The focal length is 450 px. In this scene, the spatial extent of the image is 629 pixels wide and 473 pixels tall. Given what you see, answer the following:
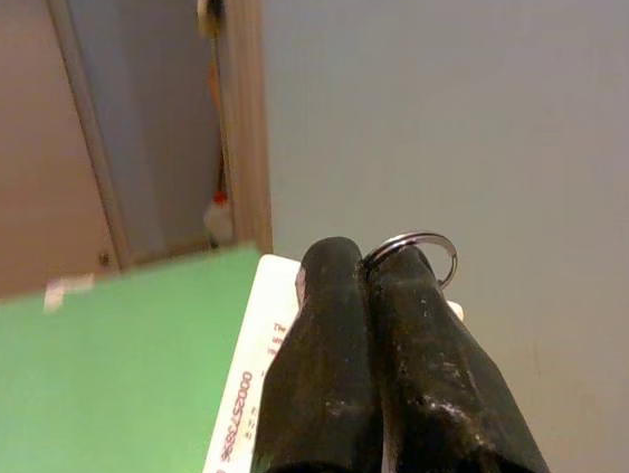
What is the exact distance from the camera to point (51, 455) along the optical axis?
32.8 cm

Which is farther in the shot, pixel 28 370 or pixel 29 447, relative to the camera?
pixel 28 370

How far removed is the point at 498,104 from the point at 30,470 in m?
0.382

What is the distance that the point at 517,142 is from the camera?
0.226 m

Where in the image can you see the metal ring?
(422, 246)

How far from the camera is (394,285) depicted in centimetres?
7.4

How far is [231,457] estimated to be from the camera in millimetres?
95

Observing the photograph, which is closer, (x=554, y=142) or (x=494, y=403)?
(x=494, y=403)

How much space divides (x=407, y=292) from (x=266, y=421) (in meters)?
0.028

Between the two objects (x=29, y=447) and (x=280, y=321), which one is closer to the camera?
(x=280, y=321)

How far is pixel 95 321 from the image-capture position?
46.3 cm

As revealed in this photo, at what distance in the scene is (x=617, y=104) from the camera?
0.181 metres

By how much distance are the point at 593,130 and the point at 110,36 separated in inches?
41.26

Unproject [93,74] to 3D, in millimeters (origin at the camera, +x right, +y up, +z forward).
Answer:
(-485, 355, 1006)

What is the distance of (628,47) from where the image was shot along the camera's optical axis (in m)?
0.172

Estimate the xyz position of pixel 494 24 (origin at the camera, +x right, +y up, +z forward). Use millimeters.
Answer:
(89, 105, 221)

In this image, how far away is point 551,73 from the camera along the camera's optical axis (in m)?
0.201

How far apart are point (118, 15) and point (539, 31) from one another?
1.010 m

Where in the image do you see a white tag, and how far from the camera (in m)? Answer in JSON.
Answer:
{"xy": [246, 369], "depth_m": 0.103}
